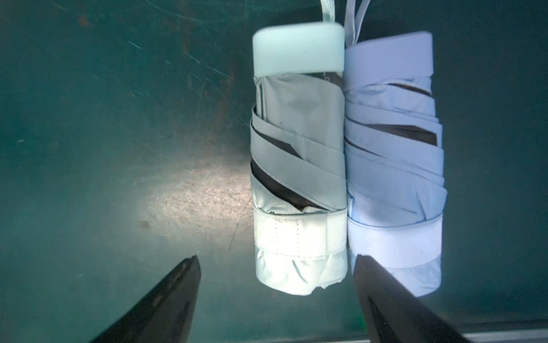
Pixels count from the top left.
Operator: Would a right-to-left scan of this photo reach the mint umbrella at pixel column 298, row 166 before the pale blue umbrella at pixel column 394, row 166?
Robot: no
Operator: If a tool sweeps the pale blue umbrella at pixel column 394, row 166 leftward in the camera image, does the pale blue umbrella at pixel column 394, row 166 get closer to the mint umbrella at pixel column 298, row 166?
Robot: yes
